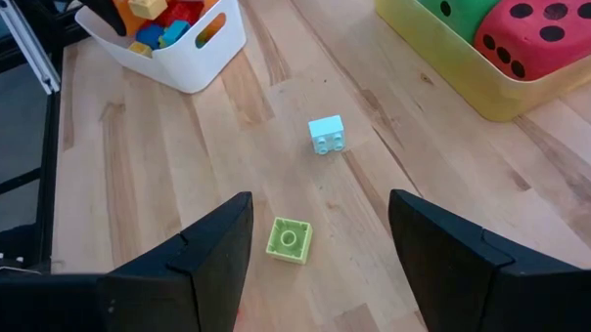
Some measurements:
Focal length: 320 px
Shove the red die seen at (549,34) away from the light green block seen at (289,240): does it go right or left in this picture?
Right.
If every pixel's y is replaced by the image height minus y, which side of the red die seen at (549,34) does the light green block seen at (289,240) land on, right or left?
Left.
